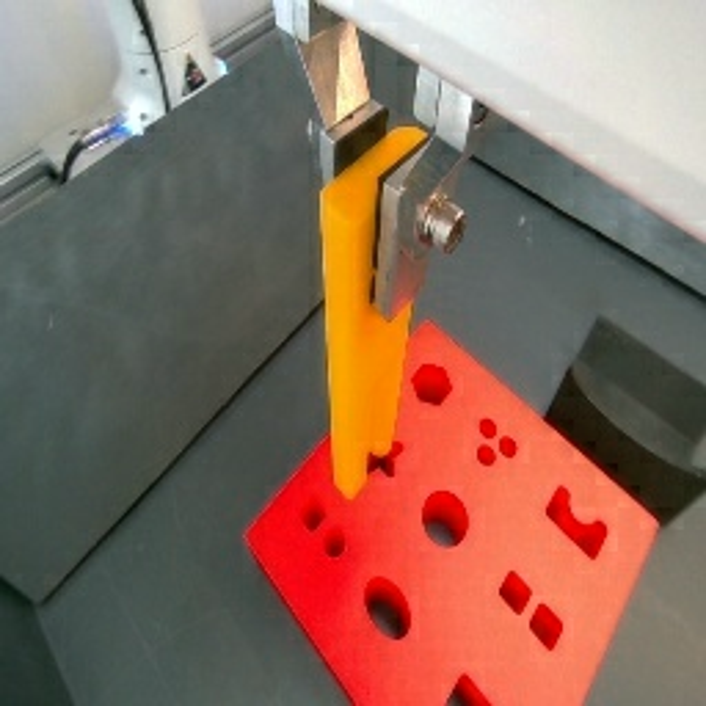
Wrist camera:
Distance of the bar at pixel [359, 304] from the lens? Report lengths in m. 0.142 meters
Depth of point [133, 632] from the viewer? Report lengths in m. 0.357 meters
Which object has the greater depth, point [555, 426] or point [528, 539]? Point [555, 426]
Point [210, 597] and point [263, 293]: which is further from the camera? Point [263, 293]
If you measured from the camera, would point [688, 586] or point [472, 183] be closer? Point [688, 586]
